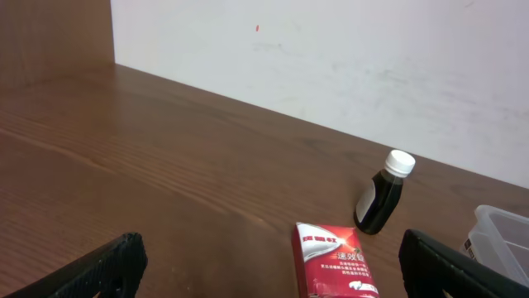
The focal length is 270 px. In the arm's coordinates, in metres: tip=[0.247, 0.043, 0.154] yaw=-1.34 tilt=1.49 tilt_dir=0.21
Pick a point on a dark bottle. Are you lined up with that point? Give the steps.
Dark bottle: at (382, 197)
Where the gripper would land if it went straight down: below the image
Error right in the image ≈ 0.170 m
Error up in the image ≈ 0.187 m
Image right, in the arm's axes = (cos(yaw), sin(yaw)) = (cos(-1.34), sin(-1.34)) = (0.229, -0.973)
Image up, in the arm's axes = (-sin(yaw), cos(yaw)) = (0.973, 0.229)
Move = error right * image right + error up * image up = 0.170 * (0.229, -0.973) + 0.187 * (0.973, 0.229) = (0.221, -0.123) m
Goal = tip + move = (0.247, 0.043) + (0.221, -0.123) = (0.468, -0.080) m
Length of the move = sqrt(0.221^2 + (-0.123)^2) = 0.253 m
Lined up (within 0.02 m)? 0.253 >= 0.02, so no
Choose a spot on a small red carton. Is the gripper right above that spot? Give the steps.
Small red carton: at (335, 261)
Where the gripper would land if it went straight down: below the image
Error right in the image ≈ 0.100 m
Error up in the image ≈ 0.102 m
Image right, in the arm's axes = (cos(yaw), sin(yaw)) = (cos(-1.34), sin(-1.34)) = (0.229, -0.973)
Image up, in the arm's axes = (-sin(yaw), cos(yaw)) = (0.973, 0.229)
Move = error right * image right + error up * image up = 0.100 * (0.229, -0.973) + 0.102 * (0.973, 0.229) = (0.122, -0.074) m
Goal = tip + move = (0.247, 0.043) + (0.122, -0.074) = (0.369, -0.031) m
Length of the move = sqrt(0.122^2 + (-0.074)^2) = 0.143 m
Lined up (within 0.02 m)? 0.143 >= 0.02, so no
